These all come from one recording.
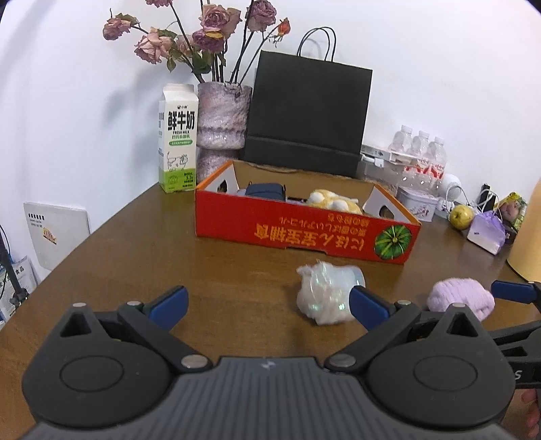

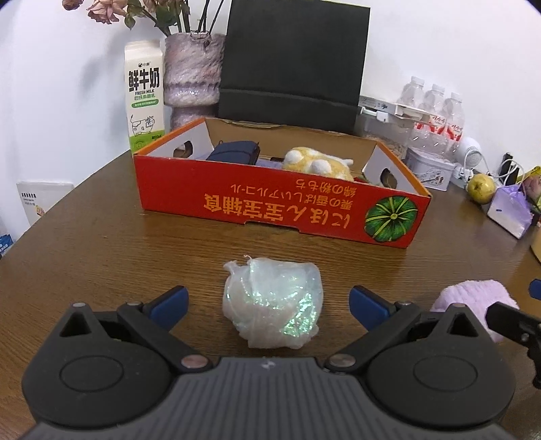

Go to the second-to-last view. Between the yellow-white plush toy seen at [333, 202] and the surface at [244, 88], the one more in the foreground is the yellow-white plush toy seen at [333, 202].
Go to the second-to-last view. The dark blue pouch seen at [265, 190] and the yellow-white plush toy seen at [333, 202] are 11.9 cm apart.
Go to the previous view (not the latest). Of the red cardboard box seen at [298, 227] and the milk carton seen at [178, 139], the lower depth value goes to the red cardboard box.
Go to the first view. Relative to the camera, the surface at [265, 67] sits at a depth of 46.1 cm.
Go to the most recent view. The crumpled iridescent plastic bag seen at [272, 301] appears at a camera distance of 12.7 cm.
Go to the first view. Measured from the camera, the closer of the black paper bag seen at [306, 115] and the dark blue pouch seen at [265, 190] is the dark blue pouch.
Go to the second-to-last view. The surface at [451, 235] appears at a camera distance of 50.0 cm.
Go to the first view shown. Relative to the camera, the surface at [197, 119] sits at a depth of 47.9 cm.
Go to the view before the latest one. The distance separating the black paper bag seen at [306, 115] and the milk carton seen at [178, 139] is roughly 27.4 cm.
